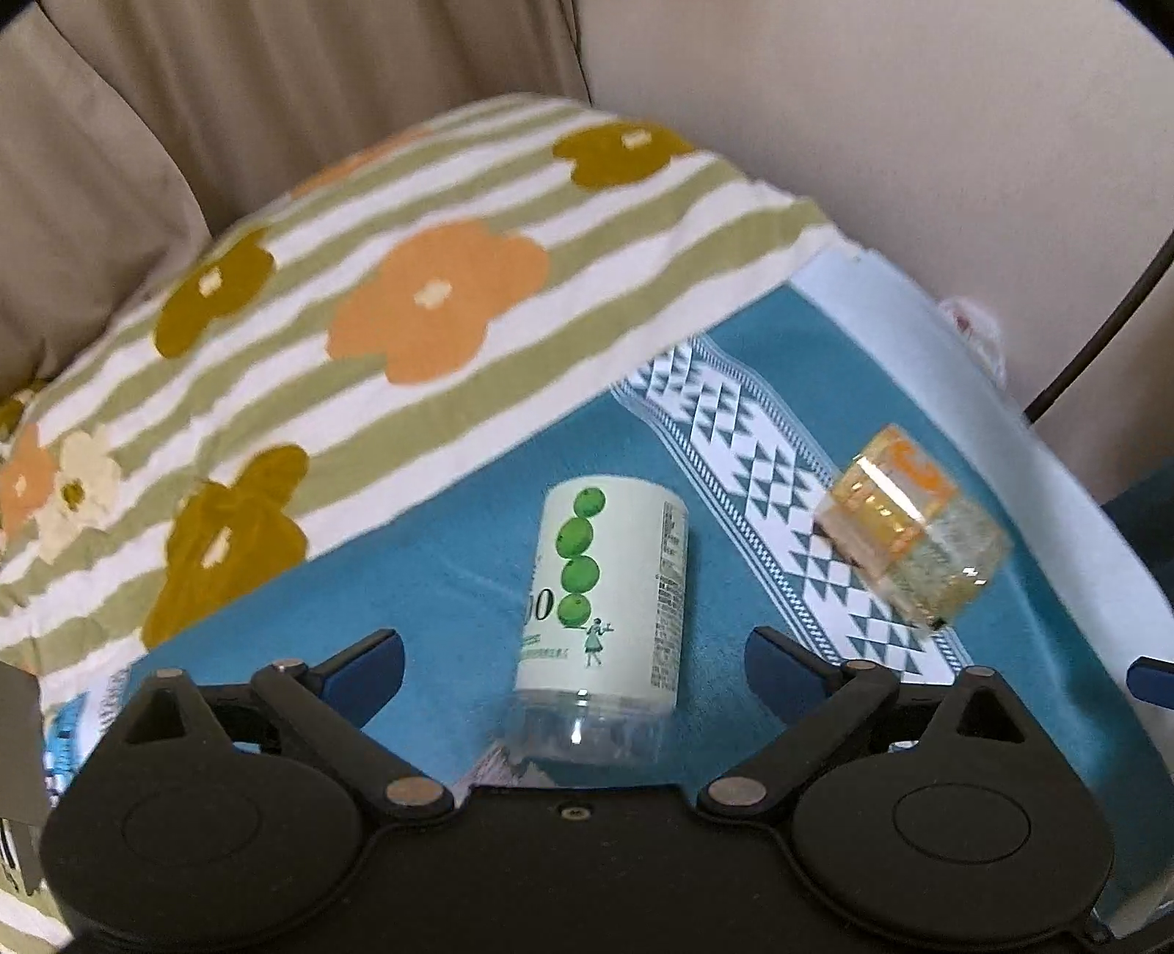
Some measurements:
Query: Judging by the image, how wide do you think the green-dot cup at column 606, row 588 is? Roughly is fine.
Result: Looks like 6 cm.
Query: How far does the yellow cup at column 914, row 529 lie from the point of view of this shot? Roughly is fine.
Result: Roughly 19 cm from the viewpoint.
Query: So which is further, the teal cloth at column 456, row 580 or the floral blanket at column 412, row 294?
Result: The floral blanket is deeper.
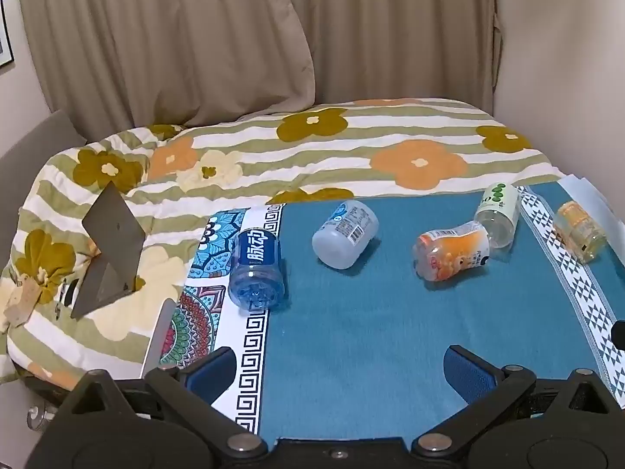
Query: How far does the green-dot cup at column 498, row 215 lie from the point of view of this shot? Roughly is fine.
Result: Roughly 38 cm from the viewpoint.
Query: So which is further, the orange-label cup at column 452, row 250 or the curtain at column 173, row 40?
Result: The curtain is deeper.
